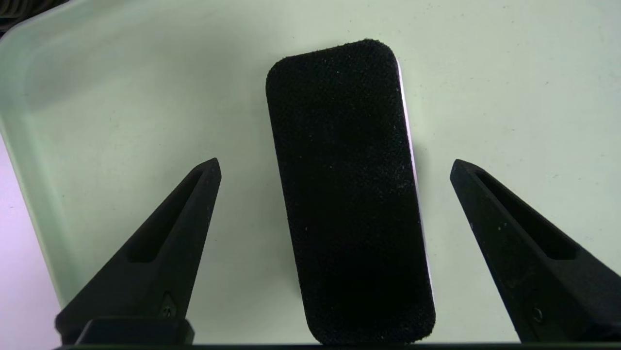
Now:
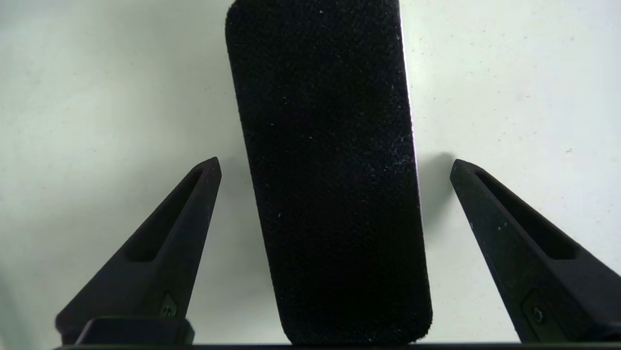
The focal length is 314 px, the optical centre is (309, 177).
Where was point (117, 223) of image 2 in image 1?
hidden
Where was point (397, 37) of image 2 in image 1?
[396, 89]
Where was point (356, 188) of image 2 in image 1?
[368, 206]
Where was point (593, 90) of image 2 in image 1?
[570, 125]
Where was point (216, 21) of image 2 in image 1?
[257, 76]
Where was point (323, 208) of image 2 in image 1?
[341, 223]
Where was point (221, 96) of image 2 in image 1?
[258, 134]
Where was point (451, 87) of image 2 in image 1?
[447, 124]
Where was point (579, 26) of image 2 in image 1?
[551, 73]
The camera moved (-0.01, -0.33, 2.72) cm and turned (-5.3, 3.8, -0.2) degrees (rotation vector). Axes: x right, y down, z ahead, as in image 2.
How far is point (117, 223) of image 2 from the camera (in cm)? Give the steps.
Match in image 1: hidden, so can't triangulate
Depth ~ 14.5 cm
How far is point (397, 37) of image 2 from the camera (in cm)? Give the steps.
Match in image 1: (396, 89)
Lens distortion: small
Without the rotation = (396, 89) rotated by (5.3, -3.8, 0.2) degrees = (377, 59)
Parallax in y = 59 - 37 = 22 px
Pixels from centre = 59 - 177 = -118 px
Depth = (focal length * move down - pixels from centre * move ahead) / parallax = (314 * (-0.33) - (-118) * 2.72) / 22 = (-103.62 - (-320.96)) / 22 = 217.34 / 22 = 9.9 cm
